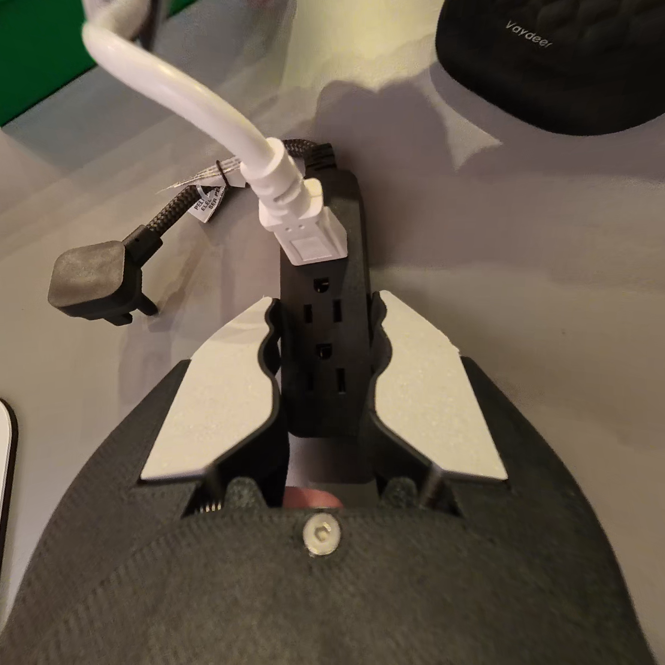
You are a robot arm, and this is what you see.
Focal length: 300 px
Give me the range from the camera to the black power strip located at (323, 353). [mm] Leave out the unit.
127
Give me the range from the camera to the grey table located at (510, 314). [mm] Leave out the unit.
134
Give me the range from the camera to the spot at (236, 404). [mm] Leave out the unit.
76
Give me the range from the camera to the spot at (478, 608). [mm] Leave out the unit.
43
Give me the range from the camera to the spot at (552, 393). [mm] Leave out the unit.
125
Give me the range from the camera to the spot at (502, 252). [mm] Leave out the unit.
139
